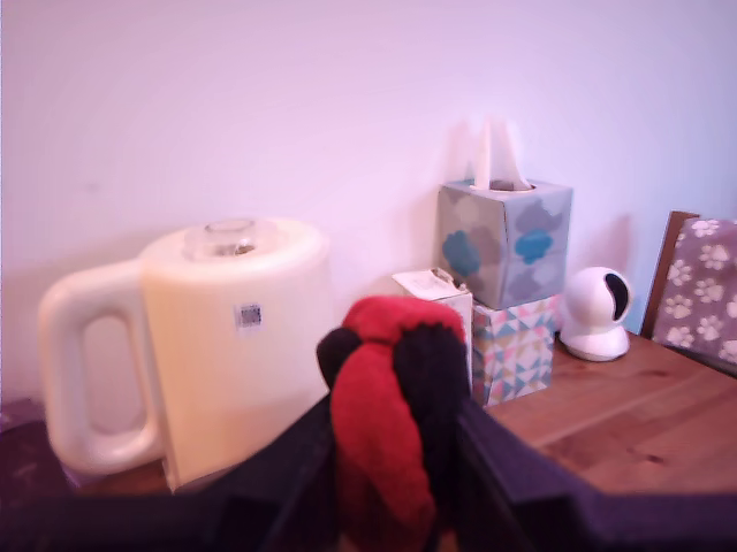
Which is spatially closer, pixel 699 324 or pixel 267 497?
pixel 267 497

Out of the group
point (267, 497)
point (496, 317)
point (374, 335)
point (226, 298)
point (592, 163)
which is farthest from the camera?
point (592, 163)

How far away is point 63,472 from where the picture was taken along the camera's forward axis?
20.12 inches

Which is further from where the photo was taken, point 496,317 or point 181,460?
point 496,317

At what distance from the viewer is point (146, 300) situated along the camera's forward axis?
14.14 inches

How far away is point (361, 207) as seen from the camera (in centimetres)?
58.8

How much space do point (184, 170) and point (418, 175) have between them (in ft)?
0.846

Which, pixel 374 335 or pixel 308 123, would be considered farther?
pixel 308 123

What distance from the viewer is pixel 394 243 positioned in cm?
62.0

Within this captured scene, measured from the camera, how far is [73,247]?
481 mm

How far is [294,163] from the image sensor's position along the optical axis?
542 millimetres

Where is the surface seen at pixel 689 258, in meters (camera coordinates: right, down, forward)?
(0.419, -0.030, 0.691)

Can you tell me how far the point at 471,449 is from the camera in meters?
0.092

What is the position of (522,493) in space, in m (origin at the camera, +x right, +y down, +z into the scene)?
(0.022, 0.031, 0.075)

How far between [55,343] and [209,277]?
0.418 feet

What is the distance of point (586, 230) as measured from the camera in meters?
0.743

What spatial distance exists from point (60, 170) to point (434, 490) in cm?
48.0

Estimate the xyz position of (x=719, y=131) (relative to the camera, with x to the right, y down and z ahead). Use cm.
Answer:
(53.0, -22.8, 79.6)

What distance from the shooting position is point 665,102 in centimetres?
73.2

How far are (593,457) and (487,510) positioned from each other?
1.656 ft

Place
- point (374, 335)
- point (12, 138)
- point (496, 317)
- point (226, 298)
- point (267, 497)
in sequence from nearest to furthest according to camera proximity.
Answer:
point (267, 497) → point (374, 335) → point (226, 298) → point (12, 138) → point (496, 317)

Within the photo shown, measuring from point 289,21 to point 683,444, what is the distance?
57.5cm
